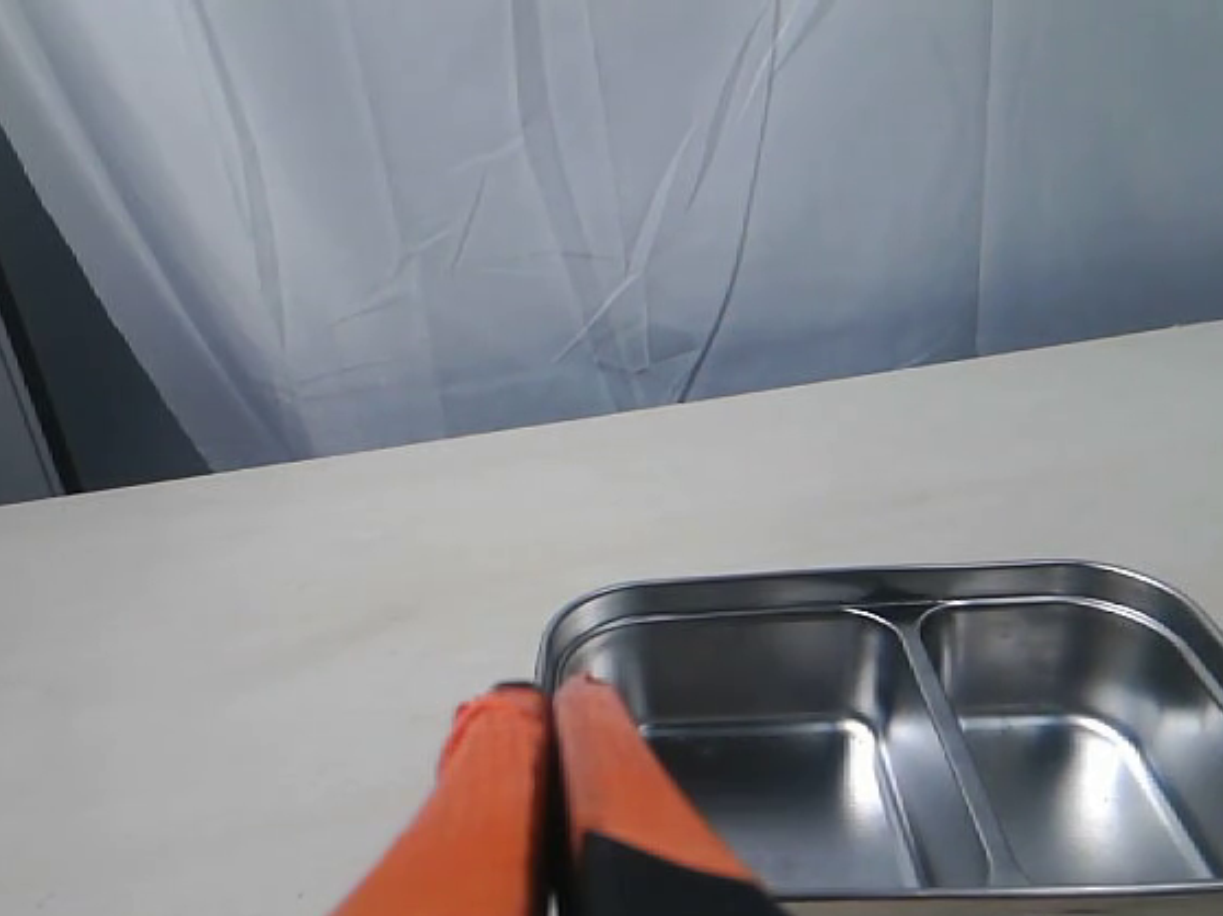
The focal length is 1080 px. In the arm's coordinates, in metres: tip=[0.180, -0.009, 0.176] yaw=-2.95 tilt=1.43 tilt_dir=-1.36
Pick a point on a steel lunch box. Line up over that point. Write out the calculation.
Steel lunch box: at (871, 588)
Where the gripper would land: below the picture
Offset right in the picture ≈ 0.111 m
Offset up in the picture ≈ 0.243 m
Picture right, in the arm's axes = (cos(yaw), sin(yaw)) = (cos(-2.95), sin(-2.95)) = (-0.982, -0.190)
Picture up, in the arm's axes = (-sin(yaw), cos(yaw)) = (0.190, -0.982)
Move = offset right × picture right + offset up × picture up = 0.111 × (-0.982, -0.190) + 0.243 × (0.190, -0.982) = (-0.063, -0.260) m
New position = tip + move = (0.180, -0.009) + (-0.063, -0.260) = (0.117, -0.269) m
Length of the move = √((-0.063)² + (-0.260)²) = 0.268 m
Already lined up (within 0.02 m)? 0.268 ≥ 0.02, so no
